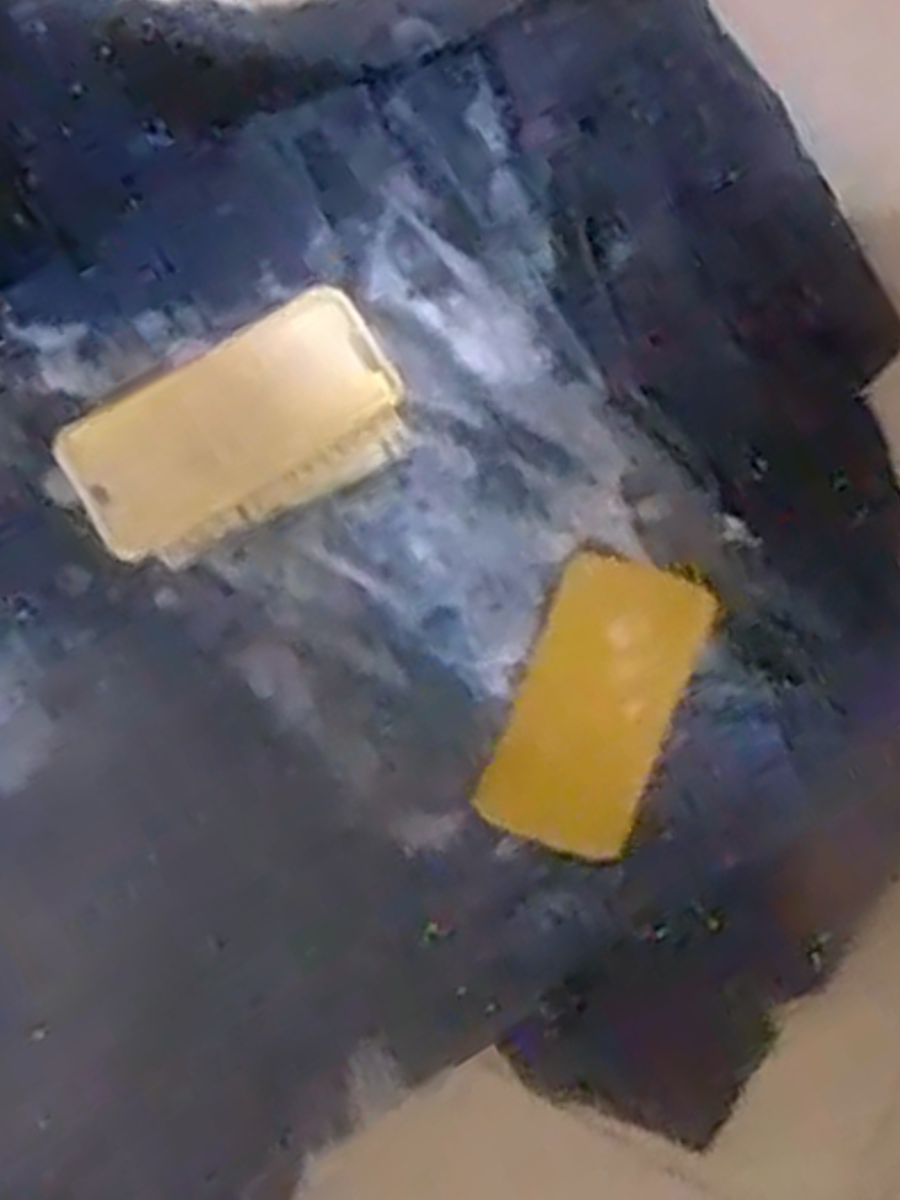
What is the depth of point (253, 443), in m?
0.539
